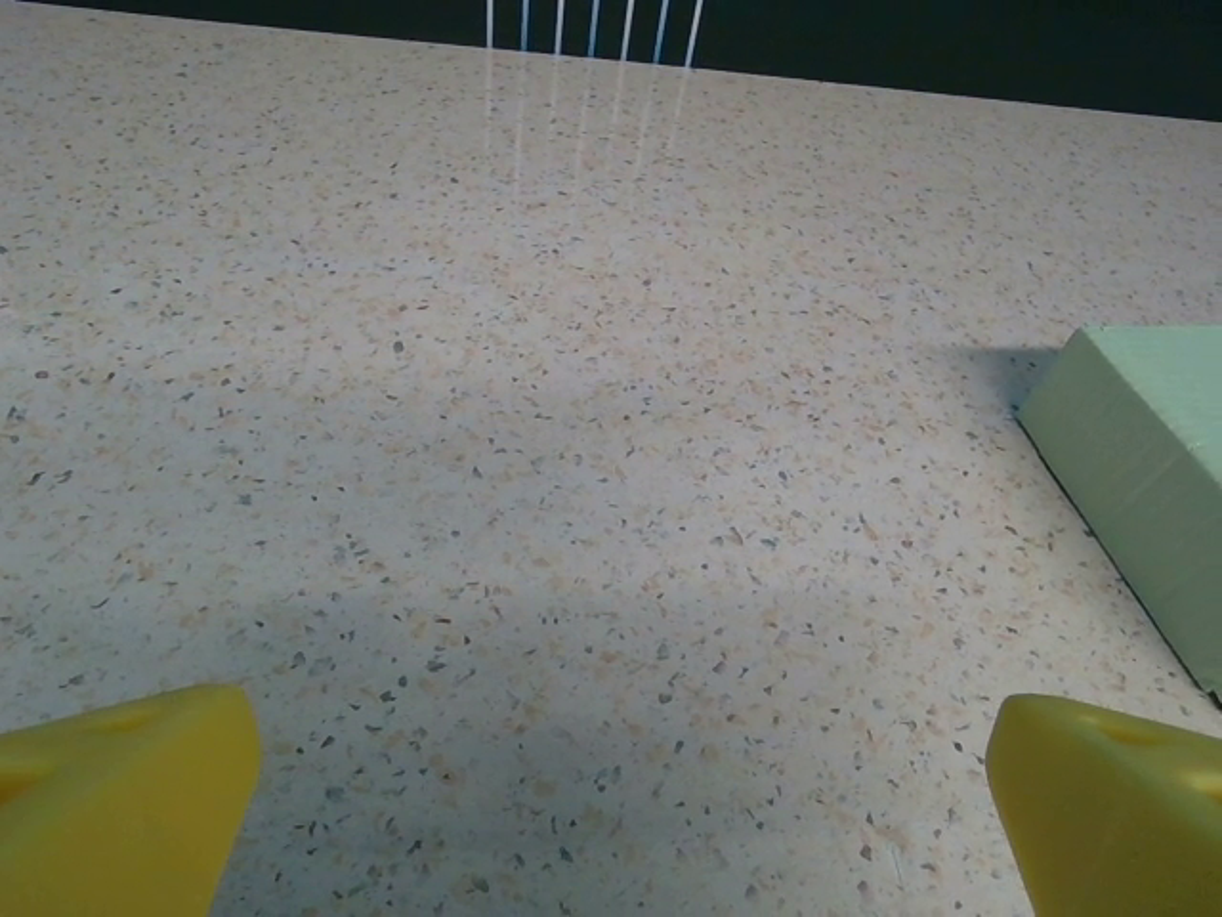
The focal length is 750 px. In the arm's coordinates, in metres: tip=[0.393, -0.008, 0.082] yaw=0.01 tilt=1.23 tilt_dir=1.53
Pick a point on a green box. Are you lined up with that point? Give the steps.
Green box: at (1146, 459)
Going straight down, the gripper lands at: (568, 879)
Error right in the picture ≈ 0.154 m
Error up in the picture ≈ 0.104 m
Picture right, in the arm's axes = (cos(yaw), sin(yaw)) = (cos(0.01), sin(0.01)) = (1.000, 0.010)
Picture up, in the arm's axes = (-sin(yaw), cos(yaw)) = (-0.010, 1.000)
Move = error right × picture right + error up × picture up = 0.154 × (1.000, 0.010) + 0.104 × (-0.010, 1.000) = (0.153, 0.106) m
New position = tip + move = (0.393, -0.008) + (0.153, 0.106) = (0.546, 0.098) m
Distance to move = √(0.153² + 0.106²) = 0.186 m
Lined up (within 0.02 m)? 0.186 ≥ 0.02, so no
